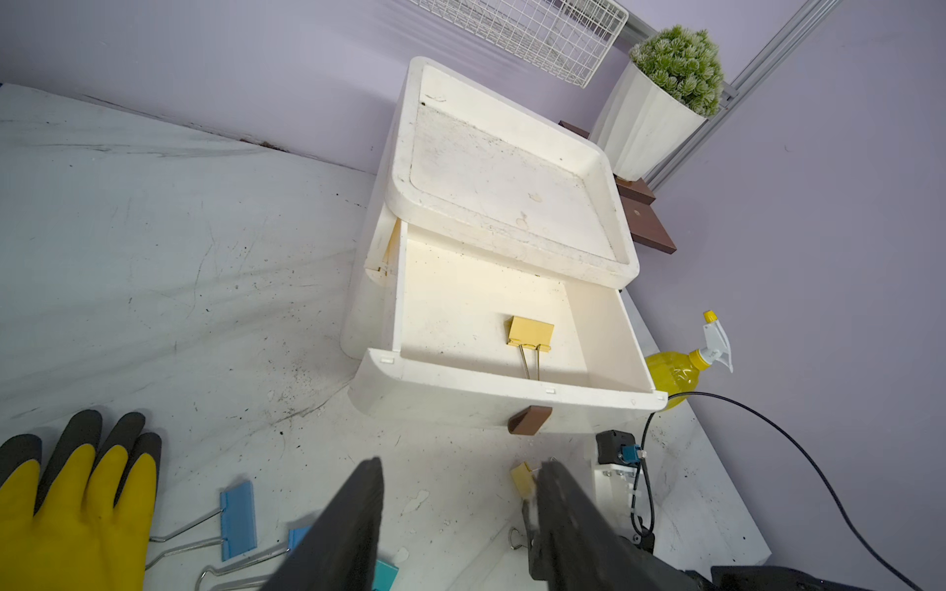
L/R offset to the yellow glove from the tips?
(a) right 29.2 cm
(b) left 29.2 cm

(b) left 29.2 cm

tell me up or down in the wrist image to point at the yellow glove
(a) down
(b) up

(a) down

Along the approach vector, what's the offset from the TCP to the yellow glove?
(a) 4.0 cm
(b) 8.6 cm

(b) 8.6 cm

